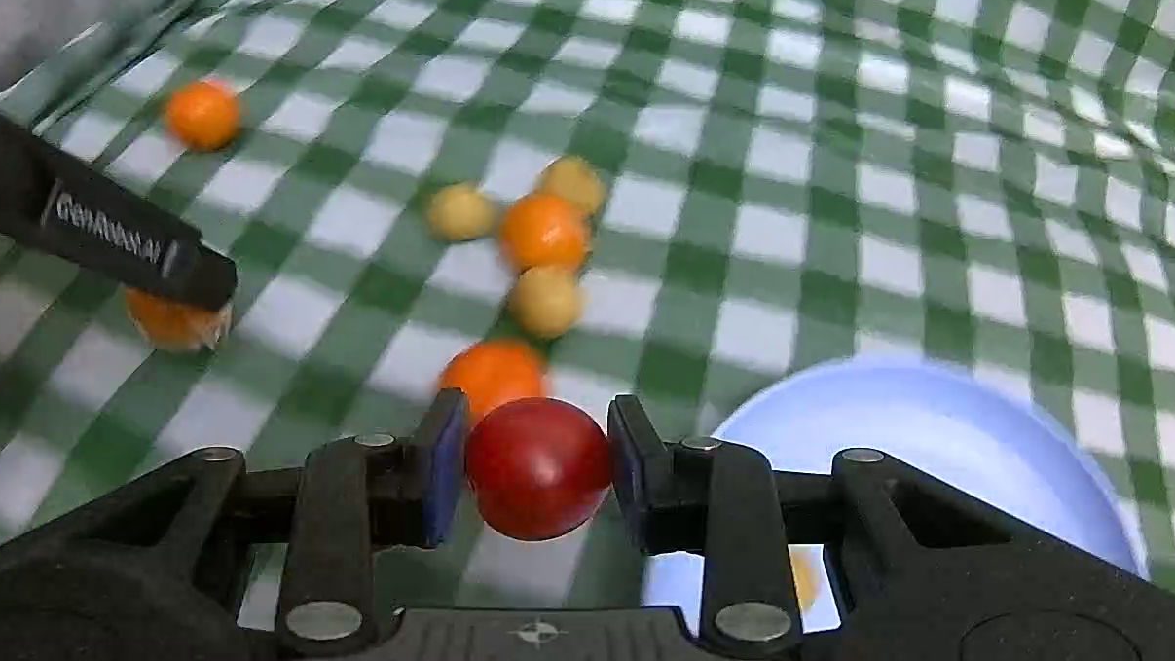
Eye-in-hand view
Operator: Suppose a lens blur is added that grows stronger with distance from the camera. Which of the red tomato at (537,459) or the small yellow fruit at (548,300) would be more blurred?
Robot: The small yellow fruit.
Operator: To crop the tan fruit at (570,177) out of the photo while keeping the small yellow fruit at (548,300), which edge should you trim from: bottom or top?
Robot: Top.
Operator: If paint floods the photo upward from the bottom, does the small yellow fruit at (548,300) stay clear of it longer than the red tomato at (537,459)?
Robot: Yes.
